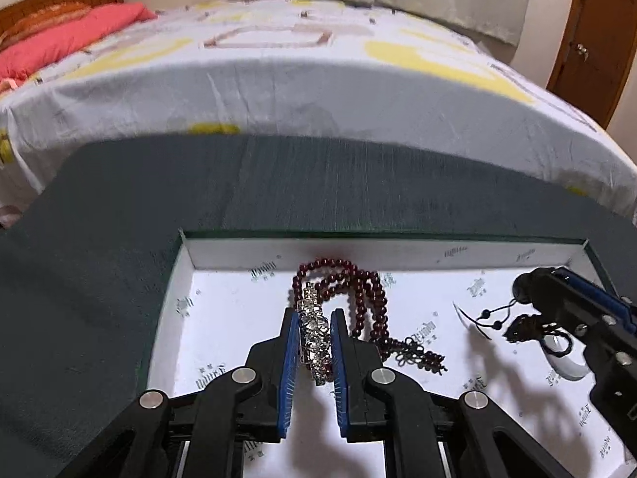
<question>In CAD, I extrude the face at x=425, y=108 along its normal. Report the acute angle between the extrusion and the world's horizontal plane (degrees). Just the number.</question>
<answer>14</answer>
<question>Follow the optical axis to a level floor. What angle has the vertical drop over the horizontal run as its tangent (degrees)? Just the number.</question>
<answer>43</answer>
